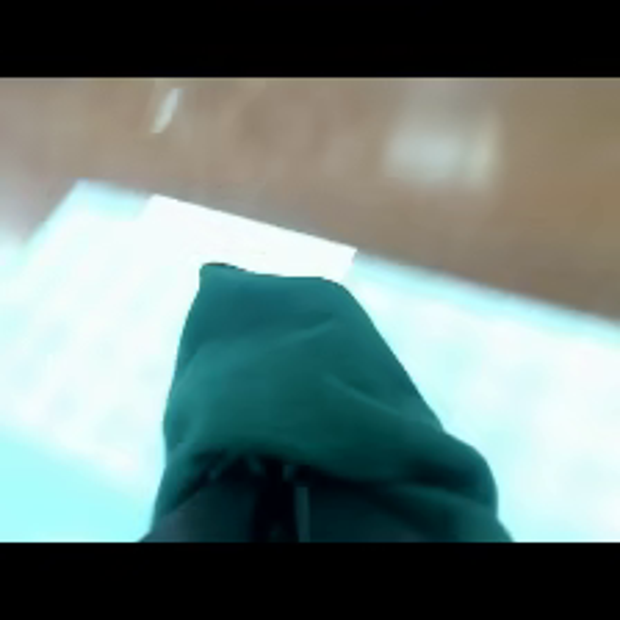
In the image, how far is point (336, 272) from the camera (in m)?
0.703

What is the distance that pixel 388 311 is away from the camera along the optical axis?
657mm
